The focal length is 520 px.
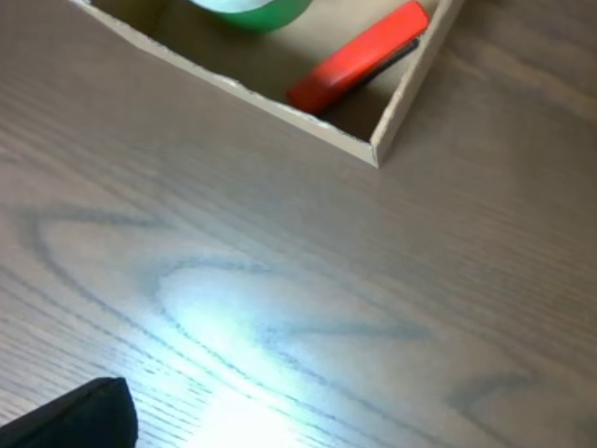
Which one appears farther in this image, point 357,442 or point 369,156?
point 357,442

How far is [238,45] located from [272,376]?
0.767 feet

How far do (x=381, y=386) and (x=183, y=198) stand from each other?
19.2 centimetres

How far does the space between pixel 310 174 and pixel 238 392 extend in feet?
0.53

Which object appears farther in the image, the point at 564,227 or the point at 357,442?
the point at 357,442

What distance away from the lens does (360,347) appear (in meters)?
0.36

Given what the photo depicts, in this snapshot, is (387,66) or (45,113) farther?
(45,113)

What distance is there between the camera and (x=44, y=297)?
1.319ft

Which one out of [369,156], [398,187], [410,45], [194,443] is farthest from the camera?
[194,443]

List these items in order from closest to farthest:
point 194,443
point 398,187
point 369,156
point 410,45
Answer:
point 369,156
point 410,45
point 398,187
point 194,443

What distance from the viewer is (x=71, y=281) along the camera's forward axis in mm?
398

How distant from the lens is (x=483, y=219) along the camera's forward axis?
34.8cm

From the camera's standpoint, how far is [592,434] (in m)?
0.34

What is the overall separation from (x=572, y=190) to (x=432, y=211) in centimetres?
9.8

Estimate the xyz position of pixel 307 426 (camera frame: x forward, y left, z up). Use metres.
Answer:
(0.370, -0.007, -0.143)

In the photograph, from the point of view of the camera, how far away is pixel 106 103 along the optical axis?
1.288 feet

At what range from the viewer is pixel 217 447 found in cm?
38.1

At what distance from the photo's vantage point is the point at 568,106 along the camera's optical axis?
337mm

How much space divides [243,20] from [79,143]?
149 mm

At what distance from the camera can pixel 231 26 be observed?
1.235ft

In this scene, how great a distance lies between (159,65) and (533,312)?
1.034 feet

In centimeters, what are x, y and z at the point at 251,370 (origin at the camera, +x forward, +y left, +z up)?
(37.6, 3.2, -10.3)

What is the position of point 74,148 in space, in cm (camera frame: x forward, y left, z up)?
(39.7, 15.7, 5.4)
